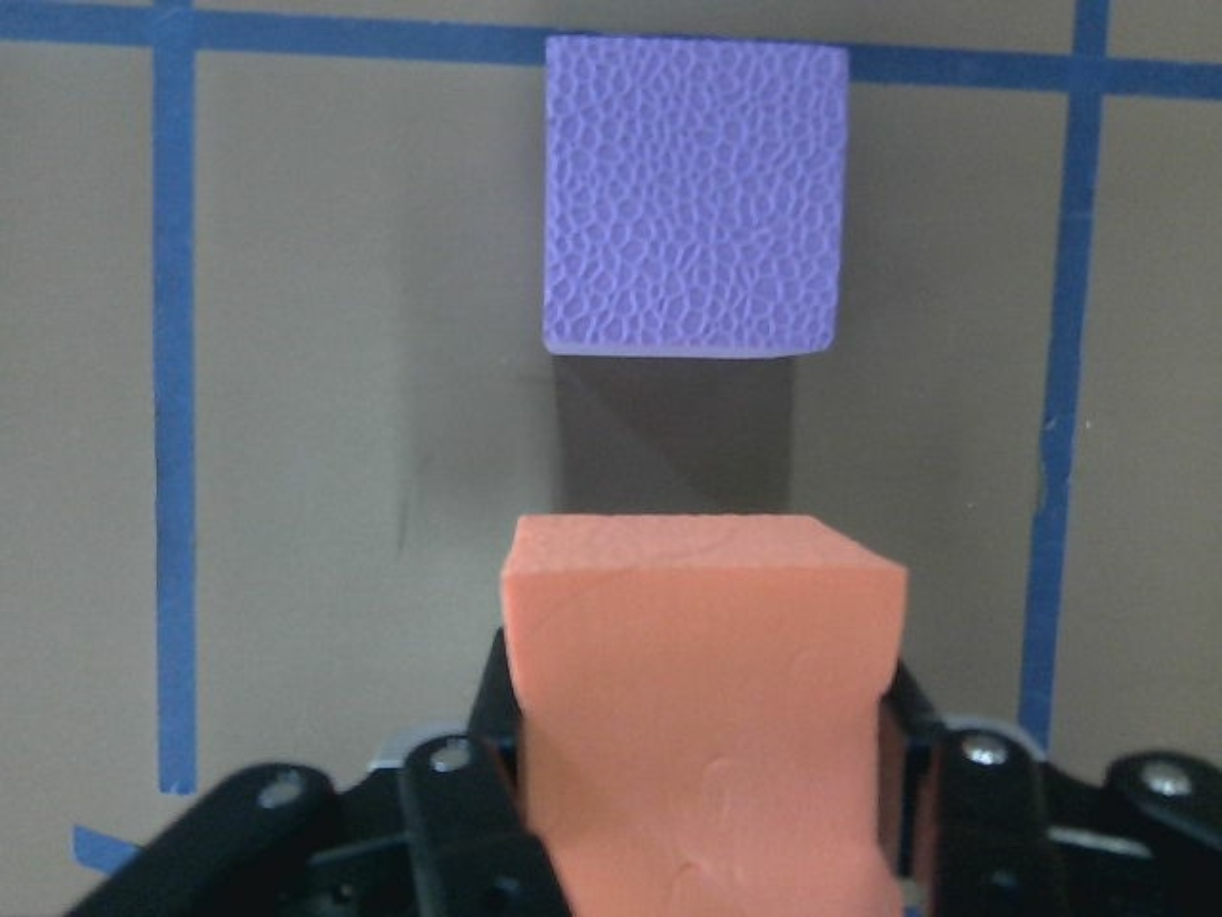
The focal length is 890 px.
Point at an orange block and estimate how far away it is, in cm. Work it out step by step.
Pixel: (701, 660)
Edges: (524, 716), (877, 716)
Span in the image = 877 - 524 = 353 px
Actual span: about 5.2 cm
Depth = focal length * actual span / span in the image = 890 * 5.2 / 353 = 13.1 cm
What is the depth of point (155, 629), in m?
0.240
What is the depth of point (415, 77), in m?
0.230
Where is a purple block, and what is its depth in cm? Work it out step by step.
Pixel: (694, 148)
Edges: (694, 356), (697, 41)
Span in the image = sqrt((697 - 694)^2 + (356 - 41)^2) = 315 px
Actual span: about 6.0 cm
Depth = focal length * actual span / span in the image = 890 * 6.0 / 315 = 17.0 cm
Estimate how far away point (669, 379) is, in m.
0.243
